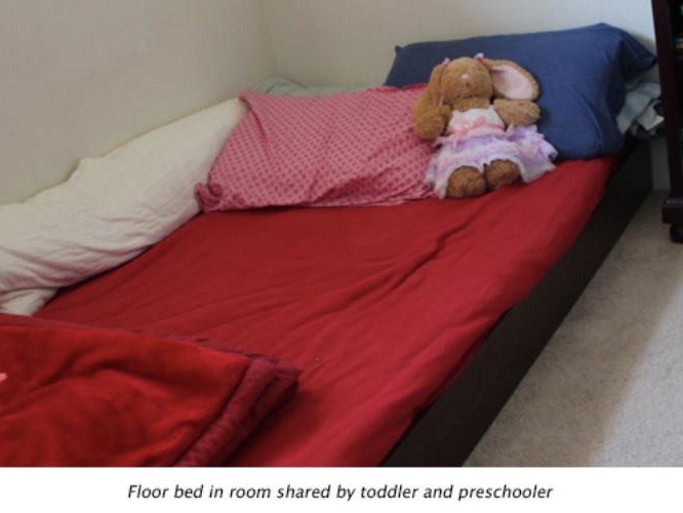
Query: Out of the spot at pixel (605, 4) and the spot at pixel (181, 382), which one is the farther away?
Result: The spot at pixel (605, 4).
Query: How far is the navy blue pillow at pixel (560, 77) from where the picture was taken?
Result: 278 centimeters.
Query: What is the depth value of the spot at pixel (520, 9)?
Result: 309 centimeters.
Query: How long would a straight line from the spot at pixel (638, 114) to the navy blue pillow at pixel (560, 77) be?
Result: 23 centimeters.
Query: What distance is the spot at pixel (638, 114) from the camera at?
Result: 287 centimeters.
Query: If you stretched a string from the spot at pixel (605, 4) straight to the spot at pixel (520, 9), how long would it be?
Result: 23 centimeters.
